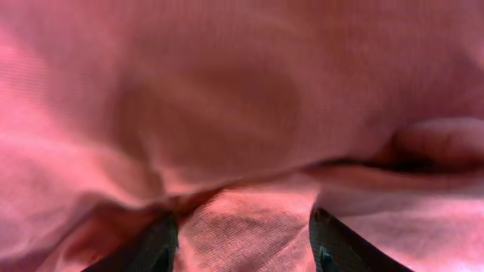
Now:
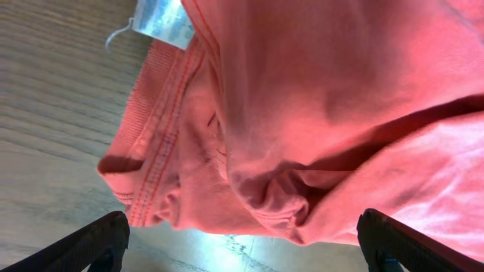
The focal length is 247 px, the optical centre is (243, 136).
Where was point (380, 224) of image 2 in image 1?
on the gripper
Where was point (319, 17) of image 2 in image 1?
out of view
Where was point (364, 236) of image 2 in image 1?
on the gripper
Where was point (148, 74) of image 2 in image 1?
out of view
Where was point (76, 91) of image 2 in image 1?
out of view
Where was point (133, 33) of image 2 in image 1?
out of view
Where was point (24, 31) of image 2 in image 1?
out of view
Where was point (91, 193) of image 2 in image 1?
out of view
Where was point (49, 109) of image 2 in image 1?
out of view
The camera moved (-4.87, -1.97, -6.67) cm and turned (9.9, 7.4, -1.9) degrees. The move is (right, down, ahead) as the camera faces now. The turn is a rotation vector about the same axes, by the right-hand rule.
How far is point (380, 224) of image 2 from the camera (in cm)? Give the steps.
In image 1: it moves with the camera, so can't triangulate
Estimated depth ≈ 8.2 cm
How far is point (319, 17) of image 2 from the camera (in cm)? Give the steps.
In image 1: out of view, so can't triangulate
Estimated depth ≈ 11.9 cm
